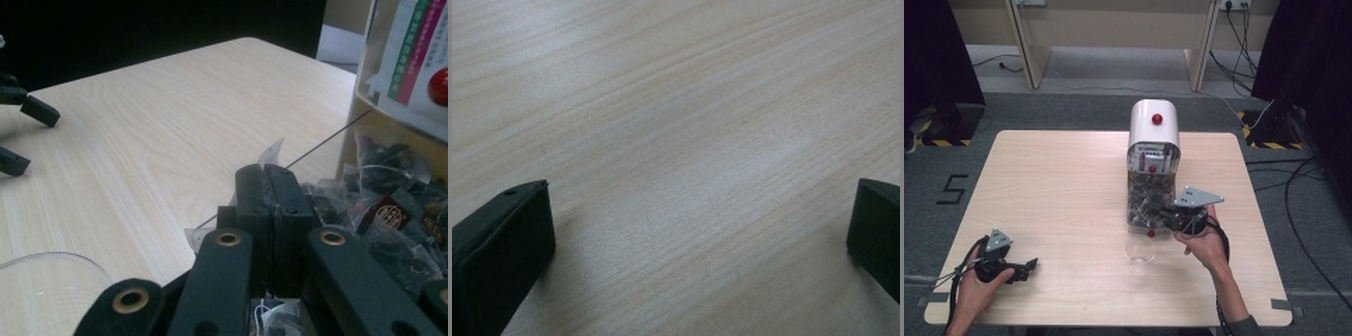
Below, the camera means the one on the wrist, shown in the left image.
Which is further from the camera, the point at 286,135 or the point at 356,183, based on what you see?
the point at 286,135

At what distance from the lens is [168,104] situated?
411 mm

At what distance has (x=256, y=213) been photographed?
0.082 m

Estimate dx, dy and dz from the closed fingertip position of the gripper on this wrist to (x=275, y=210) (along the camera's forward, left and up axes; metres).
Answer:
(-0.029, -0.002, -0.005)

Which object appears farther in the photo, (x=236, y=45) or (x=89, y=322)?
(x=236, y=45)

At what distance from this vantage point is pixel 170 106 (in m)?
0.409

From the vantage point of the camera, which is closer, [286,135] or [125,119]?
[286,135]

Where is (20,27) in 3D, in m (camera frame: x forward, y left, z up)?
(0.680, 0.449, 0.311)

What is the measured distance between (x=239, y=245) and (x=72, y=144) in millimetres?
332

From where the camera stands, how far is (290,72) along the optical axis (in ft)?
1.562

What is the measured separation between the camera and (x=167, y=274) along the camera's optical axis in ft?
0.714

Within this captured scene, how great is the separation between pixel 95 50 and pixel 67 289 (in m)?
0.735

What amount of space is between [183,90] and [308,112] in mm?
180

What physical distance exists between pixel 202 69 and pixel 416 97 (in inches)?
15.47

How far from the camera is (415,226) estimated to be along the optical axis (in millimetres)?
168

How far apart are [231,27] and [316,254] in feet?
3.473

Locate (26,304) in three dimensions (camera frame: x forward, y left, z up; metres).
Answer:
(0.206, 0.132, -0.091)

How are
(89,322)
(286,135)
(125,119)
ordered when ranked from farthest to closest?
1. (125,119)
2. (286,135)
3. (89,322)

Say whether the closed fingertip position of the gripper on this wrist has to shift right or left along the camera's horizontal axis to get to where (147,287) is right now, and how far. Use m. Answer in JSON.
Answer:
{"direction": "left", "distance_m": 0.027}

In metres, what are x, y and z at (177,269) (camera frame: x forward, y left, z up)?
(0.220, 0.034, -0.073)

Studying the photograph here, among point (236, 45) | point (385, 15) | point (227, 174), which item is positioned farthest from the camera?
point (236, 45)

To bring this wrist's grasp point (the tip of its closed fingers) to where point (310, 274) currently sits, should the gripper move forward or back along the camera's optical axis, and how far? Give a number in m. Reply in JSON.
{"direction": "back", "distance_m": 0.039}

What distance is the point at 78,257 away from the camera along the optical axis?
23.3cm

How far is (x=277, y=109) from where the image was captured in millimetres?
389

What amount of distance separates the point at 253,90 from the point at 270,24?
79.4cm

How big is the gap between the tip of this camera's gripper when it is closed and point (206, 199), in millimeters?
165

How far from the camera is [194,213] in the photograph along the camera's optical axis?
0.261 m
